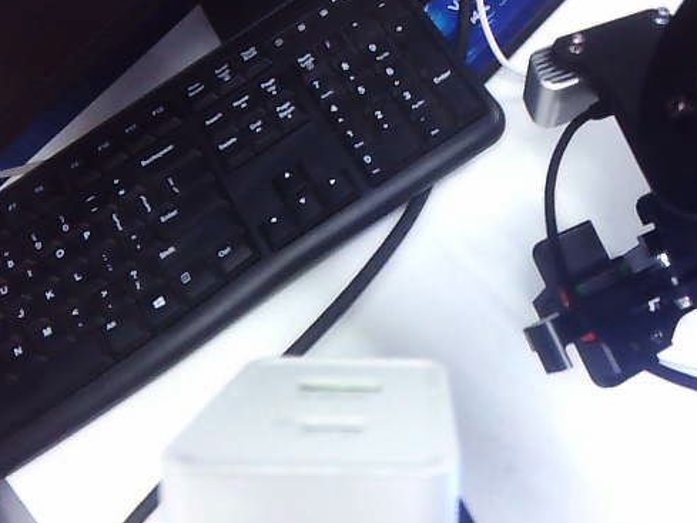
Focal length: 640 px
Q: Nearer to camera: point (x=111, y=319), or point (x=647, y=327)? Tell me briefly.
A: Point (x=647, y=327) is in front.
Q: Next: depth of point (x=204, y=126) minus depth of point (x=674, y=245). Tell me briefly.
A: Point (x=204, y=126) is farther by 16.6 centimetres.
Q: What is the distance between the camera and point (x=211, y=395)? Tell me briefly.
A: 36.7 centimetres.
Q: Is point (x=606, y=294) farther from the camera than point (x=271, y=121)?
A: no
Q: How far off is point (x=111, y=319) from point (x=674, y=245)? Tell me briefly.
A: Around 28.3 centimetres.
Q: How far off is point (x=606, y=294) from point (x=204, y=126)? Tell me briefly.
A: I'd say 25.5 centimetres.
